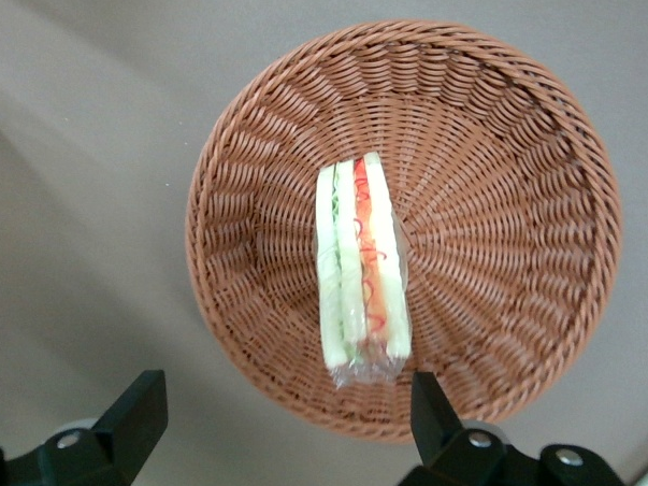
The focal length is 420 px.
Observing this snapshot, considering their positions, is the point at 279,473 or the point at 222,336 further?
the point at 279,473

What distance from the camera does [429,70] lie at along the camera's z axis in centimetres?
28.5

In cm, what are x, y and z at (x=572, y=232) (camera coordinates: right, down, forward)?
(17.0, -0.7, 28.5)

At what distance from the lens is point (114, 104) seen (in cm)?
34.8

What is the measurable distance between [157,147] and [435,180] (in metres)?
0.23

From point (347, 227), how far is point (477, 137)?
0.13m

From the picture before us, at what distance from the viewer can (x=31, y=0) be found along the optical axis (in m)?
0.34

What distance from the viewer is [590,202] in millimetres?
268

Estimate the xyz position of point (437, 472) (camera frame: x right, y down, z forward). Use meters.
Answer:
(0.024, 0.048, 0.087)

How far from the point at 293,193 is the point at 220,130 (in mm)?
74

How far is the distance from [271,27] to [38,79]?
0.677ft

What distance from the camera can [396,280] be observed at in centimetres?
24.3

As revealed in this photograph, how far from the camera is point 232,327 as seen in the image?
31.6 centimetres

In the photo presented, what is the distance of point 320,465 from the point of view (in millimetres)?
378

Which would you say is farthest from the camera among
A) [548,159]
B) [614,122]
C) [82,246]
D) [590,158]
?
[82,246]

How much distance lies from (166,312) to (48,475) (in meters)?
0.29

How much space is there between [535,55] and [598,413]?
0.29 meters

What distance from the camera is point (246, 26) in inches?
12.81

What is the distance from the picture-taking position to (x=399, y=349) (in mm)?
225

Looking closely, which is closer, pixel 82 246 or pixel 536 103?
pixel 536 103

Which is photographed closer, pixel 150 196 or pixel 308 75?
pixel 308 75

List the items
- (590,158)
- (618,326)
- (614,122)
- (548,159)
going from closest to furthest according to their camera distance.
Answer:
(590,158), (548,159), (614,122), (618,326)

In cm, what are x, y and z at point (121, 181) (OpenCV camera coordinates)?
(-17.4, -5.3, 35.8)
